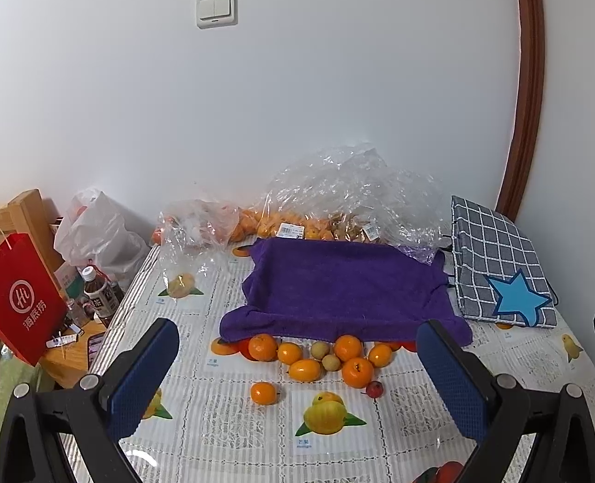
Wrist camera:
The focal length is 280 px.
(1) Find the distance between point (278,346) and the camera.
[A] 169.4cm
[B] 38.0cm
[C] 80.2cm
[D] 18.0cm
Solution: B
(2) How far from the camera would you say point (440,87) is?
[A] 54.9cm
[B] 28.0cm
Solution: A
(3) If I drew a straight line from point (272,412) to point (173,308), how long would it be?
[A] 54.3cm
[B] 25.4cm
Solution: B
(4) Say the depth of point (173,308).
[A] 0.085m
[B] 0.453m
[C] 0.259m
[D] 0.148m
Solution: B
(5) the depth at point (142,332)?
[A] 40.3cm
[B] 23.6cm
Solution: A
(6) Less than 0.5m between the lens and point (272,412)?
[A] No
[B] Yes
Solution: B
